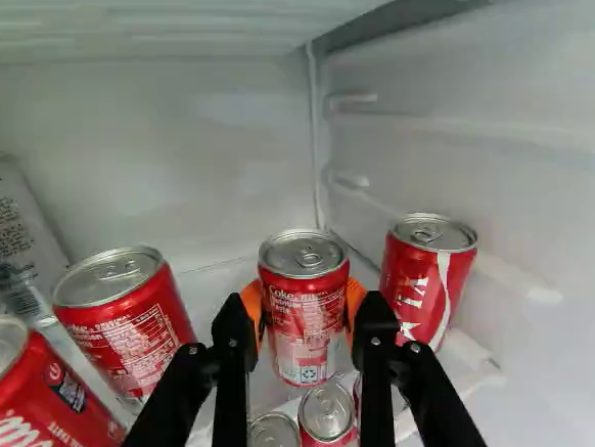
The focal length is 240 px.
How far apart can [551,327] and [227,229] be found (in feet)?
1.07

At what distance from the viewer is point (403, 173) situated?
0.733ft

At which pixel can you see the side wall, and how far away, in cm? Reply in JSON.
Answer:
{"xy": [541, 213], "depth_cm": 13.4}

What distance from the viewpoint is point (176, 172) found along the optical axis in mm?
291

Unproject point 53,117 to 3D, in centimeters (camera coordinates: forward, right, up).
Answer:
(23.3, -22.5, 9.8)

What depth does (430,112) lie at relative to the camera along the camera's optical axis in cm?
18.7

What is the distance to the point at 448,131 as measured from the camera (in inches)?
6.96

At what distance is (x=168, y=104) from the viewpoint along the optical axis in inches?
10.50

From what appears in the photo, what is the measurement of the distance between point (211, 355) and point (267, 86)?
289 millimetres

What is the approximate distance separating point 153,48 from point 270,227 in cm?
22.6

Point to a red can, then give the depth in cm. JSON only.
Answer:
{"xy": [303, 340], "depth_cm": 13.4}

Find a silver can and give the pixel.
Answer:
(9, 227)

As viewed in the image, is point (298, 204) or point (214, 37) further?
point (298, 204)

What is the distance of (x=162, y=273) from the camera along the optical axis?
0.459ft

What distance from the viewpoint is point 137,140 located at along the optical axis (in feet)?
0.87

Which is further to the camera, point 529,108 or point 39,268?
point 39,268

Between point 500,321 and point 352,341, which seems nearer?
point 352,341

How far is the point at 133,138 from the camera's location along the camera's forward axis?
0.26m

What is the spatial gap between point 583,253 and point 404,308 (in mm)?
97

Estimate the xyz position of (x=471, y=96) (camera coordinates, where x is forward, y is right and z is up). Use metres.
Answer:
(0.158, 0.113, 0.082)
